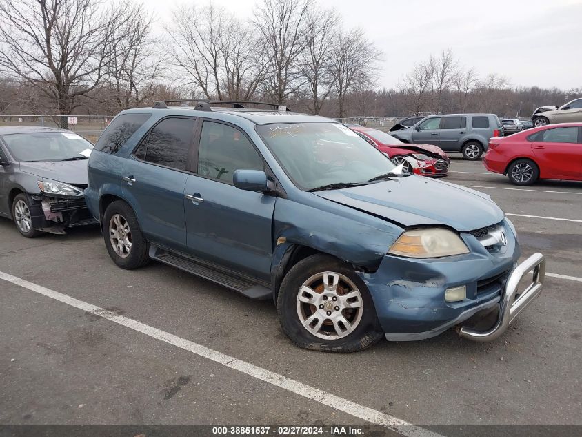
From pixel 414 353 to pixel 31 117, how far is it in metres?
21.3

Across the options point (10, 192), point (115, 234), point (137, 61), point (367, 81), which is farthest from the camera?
point (367, 81)

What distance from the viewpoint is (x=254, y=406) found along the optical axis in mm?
2711

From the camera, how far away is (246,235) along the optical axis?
12.1 ft

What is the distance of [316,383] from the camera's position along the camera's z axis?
2.93m

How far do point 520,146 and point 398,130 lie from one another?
30.4 ft

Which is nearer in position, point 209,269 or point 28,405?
point 28,405

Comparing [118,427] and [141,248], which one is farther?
[141,248]

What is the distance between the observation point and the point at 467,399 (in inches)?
109

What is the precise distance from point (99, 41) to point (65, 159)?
18.8 metres

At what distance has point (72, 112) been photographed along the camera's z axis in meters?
24.0

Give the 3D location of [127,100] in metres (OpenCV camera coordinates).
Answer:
(-9.42, -6.81, 25.82)

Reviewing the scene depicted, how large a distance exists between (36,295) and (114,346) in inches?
61.7

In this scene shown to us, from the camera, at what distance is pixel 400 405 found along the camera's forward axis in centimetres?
271

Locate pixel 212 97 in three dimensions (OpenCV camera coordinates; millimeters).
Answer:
(-8127, -12422, 46007)

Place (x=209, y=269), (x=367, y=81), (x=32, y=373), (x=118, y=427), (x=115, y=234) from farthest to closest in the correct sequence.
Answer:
1. (x=367, y=81)
2. (x=115, y=234)
3. (x=209, y=269)
4. (x=32, y=373)
5. (x=118, y=427)

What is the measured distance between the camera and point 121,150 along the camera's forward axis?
4.99 meters

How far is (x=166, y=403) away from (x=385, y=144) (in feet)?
33.5

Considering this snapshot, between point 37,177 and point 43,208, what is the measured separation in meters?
0.48

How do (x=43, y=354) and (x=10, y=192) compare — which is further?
(x=10, y=192)

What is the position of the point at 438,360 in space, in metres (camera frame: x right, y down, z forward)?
(1.06, 1.02, 3.21)

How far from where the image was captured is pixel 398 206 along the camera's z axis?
3.27m

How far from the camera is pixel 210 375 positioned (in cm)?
304
